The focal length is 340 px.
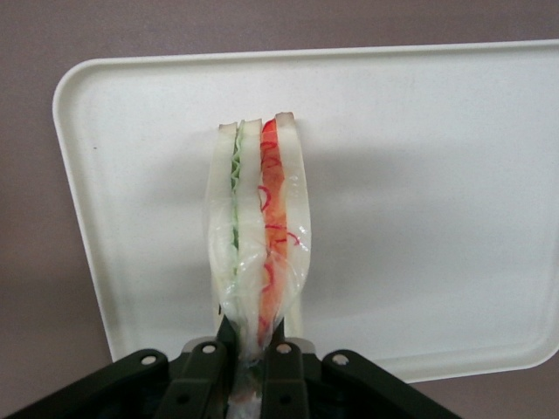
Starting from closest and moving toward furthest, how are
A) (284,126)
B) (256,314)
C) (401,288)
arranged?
1. (256,314)
2. (284,126)
3. (401,288)

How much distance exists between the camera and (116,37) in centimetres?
20.9

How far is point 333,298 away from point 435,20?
0.695 feet

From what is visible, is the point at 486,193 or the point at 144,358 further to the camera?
the point at 486,193

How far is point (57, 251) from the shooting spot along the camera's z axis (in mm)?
243

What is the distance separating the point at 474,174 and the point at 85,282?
12.00 inches

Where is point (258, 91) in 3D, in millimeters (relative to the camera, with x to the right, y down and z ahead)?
(-15, -81, 224)

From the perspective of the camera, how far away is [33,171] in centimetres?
22.6

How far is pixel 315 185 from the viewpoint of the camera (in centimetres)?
24.6

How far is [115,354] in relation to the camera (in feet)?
0.865

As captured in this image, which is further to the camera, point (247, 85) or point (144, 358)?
point (247, 85)

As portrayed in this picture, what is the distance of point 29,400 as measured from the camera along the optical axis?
0.275m

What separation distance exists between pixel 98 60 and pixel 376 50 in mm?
175

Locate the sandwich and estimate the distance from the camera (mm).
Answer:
(257, 226), 149 mm

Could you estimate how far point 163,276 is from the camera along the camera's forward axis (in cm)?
25.4

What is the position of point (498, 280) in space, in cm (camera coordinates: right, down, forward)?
(18.4, 5.7, 28.6)

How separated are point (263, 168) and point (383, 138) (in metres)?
0.112

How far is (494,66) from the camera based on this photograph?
23.5cm
